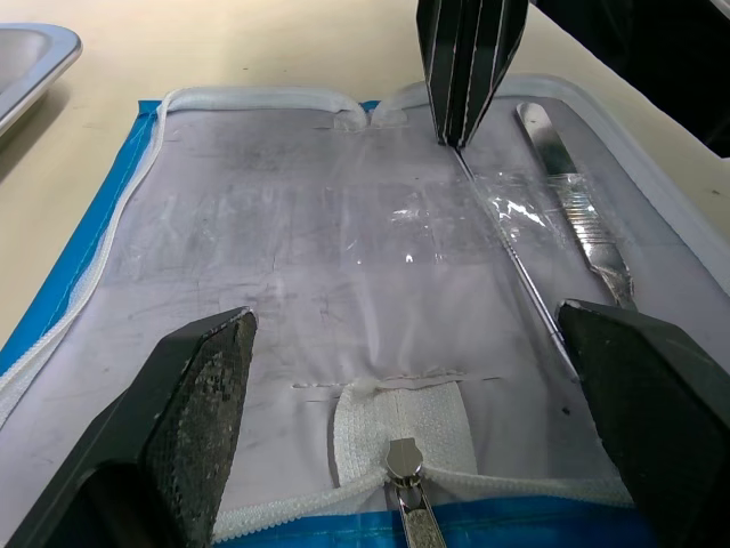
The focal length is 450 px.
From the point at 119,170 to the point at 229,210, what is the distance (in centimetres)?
5.1

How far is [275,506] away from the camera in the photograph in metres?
0.081

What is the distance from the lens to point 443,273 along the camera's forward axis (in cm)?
11.8

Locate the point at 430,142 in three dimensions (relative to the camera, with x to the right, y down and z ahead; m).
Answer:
(0.023, -0.047, 0.161)

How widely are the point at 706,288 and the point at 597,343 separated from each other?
0.051 meters

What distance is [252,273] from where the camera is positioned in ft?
0.394

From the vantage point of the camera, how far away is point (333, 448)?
89 mm

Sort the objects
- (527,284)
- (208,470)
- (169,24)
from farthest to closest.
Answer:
(169,24) > (527,284) > (208,470)

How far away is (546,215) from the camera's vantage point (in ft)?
0.436

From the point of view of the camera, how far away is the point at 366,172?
0.490ft

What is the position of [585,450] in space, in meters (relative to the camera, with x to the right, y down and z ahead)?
(0.043, 0.034, 0.087)

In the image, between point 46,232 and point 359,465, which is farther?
point 46,232

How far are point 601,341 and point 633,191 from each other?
0.080 meters

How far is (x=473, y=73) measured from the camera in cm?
14.2

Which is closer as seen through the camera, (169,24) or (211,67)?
(211,67)

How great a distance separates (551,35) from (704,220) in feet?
0.549

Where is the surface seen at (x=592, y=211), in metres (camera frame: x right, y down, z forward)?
(0.068, -0.019, 0.134)

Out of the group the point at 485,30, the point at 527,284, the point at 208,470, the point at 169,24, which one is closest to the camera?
the point at 208,470

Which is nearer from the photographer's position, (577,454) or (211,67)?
(577,454)

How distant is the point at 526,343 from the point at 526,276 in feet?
0.068

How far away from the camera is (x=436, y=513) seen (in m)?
0.080

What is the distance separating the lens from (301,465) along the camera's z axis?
0.087 meters

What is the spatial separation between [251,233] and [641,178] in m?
0.125
